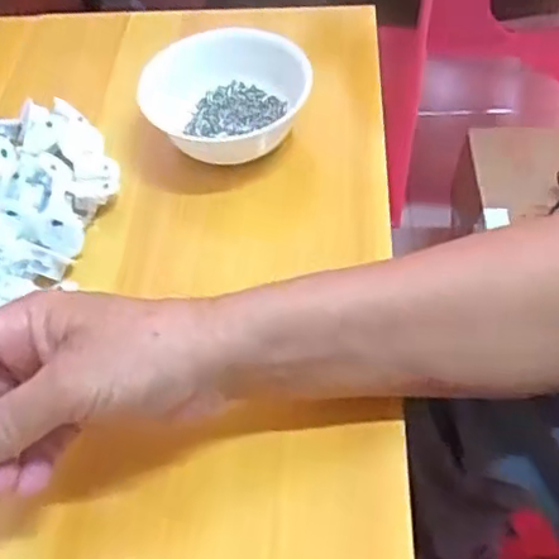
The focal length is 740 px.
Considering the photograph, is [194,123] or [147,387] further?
[194,123]

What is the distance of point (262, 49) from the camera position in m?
0.507

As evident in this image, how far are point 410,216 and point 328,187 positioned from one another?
616mm

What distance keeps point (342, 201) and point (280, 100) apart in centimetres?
8.8

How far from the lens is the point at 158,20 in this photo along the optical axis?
61.7 cm

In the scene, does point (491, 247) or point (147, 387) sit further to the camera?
point (491, 247)

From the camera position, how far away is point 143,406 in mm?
327

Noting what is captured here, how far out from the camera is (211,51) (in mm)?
511

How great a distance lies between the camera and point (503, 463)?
1.428 ft

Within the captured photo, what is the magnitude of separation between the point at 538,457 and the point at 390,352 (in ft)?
0.439

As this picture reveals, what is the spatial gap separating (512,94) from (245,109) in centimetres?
91.8

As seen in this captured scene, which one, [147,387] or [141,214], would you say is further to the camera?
[141,214]

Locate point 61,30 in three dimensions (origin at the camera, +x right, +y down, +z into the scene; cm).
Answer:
(-19.5, -22.3, 64.2)

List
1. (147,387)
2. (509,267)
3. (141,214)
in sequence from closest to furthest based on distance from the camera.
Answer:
(147,387) → (509,267) → (141,214)

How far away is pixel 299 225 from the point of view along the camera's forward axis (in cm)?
49.3

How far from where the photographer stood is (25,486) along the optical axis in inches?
13.48

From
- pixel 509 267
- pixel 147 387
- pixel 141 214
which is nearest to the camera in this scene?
pixel 147 387

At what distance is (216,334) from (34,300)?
3.37 inches

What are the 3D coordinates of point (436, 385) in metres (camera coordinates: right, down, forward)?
(0.076, 0.049, 0.368)

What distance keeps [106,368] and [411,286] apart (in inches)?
5.59

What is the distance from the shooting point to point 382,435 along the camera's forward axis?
1.285ft

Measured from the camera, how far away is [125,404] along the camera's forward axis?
0.320 metres

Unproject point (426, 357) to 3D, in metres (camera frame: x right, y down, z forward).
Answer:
(0.069, 0.035, 0.357)
